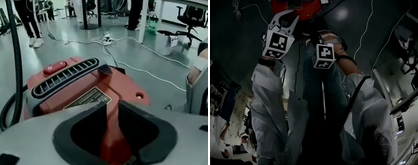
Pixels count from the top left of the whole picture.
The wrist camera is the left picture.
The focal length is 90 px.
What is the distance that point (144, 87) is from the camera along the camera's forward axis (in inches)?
27.74

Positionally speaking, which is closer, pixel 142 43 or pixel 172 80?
pixel 172 80

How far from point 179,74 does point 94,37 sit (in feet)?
4.573

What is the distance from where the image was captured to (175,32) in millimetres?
1704

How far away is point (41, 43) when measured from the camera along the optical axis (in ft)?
4.450

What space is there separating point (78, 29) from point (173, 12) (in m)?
3.468

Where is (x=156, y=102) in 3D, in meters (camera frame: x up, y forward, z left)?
(-0.155, 0.602, -0.354)

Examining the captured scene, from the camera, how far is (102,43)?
1.284 m

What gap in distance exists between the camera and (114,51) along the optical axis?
3.621 feet

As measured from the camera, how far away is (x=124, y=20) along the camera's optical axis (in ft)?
8.406

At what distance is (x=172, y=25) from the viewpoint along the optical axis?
2.308 metres

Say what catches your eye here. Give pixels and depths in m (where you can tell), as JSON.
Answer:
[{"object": "vacuum cleaner", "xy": [94, 91]}, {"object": "office chair", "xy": [192, 16], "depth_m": 1.076}, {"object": "black hose", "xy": [14, 35]}]

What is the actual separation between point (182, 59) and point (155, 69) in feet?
1.663

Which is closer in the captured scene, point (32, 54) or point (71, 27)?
point (32, 54)

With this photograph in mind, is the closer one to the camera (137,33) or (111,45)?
(111,45)

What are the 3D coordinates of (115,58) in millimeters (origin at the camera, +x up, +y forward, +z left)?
(264, 1001, -129)

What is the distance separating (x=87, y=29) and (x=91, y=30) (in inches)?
6.01

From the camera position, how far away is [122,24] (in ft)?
7.075
